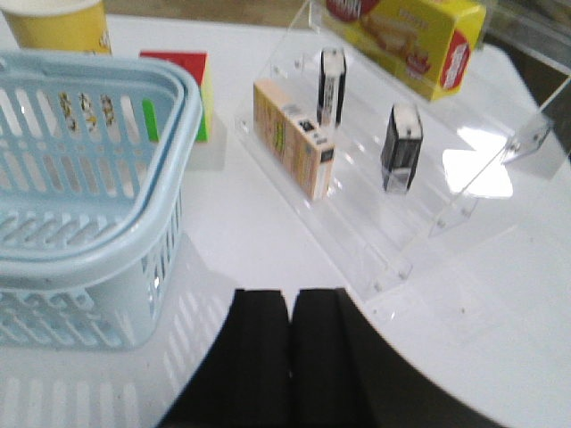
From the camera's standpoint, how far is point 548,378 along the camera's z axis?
39.5 cm

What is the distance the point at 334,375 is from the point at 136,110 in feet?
1.218

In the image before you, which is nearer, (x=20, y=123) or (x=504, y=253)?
(x=20, y=123)

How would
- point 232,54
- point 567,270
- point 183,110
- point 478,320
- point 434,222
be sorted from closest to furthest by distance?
point 183,110
point 434,222
point 478,320
point 567,270
point 232,54

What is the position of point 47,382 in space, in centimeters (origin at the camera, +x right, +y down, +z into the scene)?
(-19.7, 15.0, 37.3)

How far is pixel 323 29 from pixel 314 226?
9.57 inches

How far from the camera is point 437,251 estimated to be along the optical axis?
48.8 centimetres

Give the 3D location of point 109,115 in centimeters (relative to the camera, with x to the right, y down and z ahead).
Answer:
(-16.4, -8.4, 41.8)

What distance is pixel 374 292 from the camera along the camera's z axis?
0.448m

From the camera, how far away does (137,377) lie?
0.379 meters

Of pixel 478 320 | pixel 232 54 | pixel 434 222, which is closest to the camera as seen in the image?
pixel 434 222

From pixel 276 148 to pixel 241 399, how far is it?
495 mm

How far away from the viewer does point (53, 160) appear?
447 mm

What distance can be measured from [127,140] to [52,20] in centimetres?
17.2

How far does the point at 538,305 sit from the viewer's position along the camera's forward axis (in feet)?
1.465

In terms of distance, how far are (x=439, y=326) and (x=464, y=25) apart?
0.274 meters

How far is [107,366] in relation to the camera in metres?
0.384

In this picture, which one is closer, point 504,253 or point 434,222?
point 434,222

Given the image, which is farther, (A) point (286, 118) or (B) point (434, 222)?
(A) point (286, 118)

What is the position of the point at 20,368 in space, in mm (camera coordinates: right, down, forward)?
(-225, 141, 379)

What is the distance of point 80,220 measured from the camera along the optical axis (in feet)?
1.589

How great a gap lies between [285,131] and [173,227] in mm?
184

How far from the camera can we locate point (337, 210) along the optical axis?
0.520 meters
